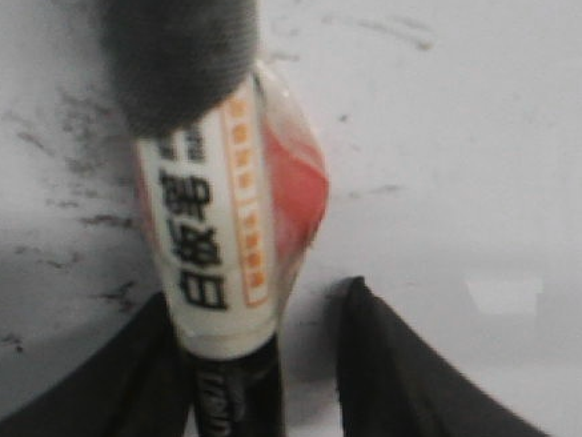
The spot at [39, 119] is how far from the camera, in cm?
9.9

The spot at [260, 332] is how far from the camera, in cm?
9.3

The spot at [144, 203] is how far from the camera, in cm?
8.2

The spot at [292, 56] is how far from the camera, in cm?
9.7

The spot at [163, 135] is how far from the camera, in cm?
7.4

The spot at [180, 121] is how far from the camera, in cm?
7.2

